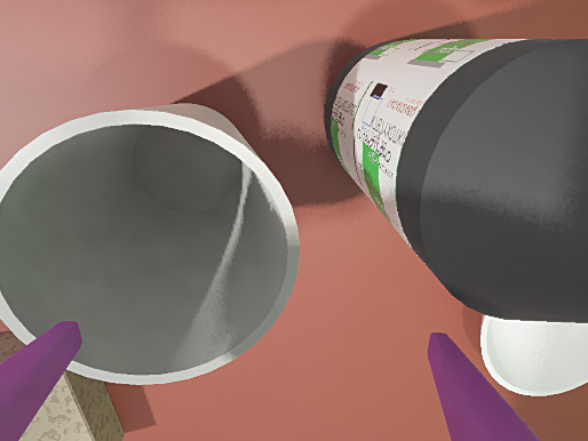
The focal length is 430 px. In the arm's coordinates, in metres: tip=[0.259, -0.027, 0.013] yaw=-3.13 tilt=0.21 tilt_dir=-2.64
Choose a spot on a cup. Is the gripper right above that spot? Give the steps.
Cup: at (140, 242)
Going straight down, the gripper lands at: (250, 267)
Gap right in the image ≈ -0.040 m
Gap up in the image ≈ -0.005 m (measured in the arm's xy plane; from this camera angle, the point appears above the landing spot)
Image right, in the arm's axes = (cos(yaw), sin(yaw)) = (cos(-3.13), sin(-3.13)) = (-1.000, -0.012)
Image up, in the arm's axes = (-sin(yaw), cos(yaw)) = (0.012, -1.000)
Move = gap right × image right + gap up × image up = -0.040 × (-1.000, -0.012) + (-0.005) × (0.012, -1.000) = (0.040, 0.005) m
New position = tip + move = (0.259, -0.027) + (0.040, 0.005) = (0.299, -0.022) m
Distance to move = √(0.040² + 0.005²) = 0.040 m
Lined up (within 0.02 m)? 0.040 ≥ 0.02, so no
